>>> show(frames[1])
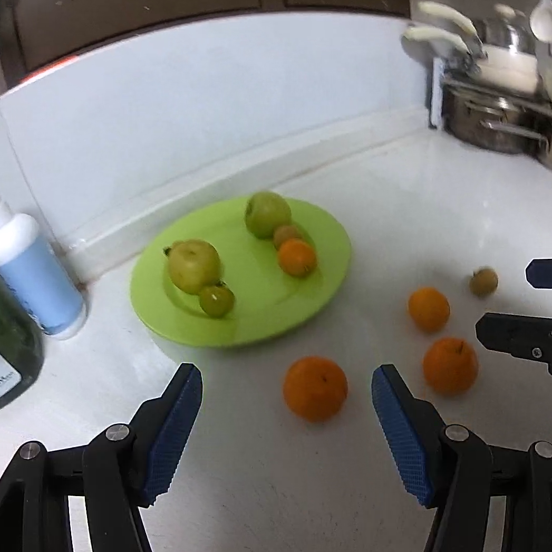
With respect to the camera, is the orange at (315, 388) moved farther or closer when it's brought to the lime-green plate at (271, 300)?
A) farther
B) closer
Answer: A)
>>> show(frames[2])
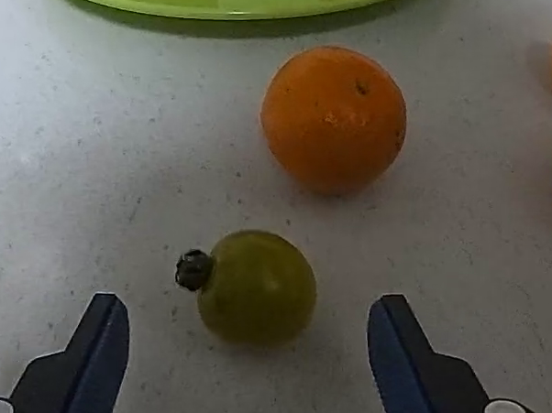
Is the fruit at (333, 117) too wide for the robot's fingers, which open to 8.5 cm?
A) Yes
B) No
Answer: B)
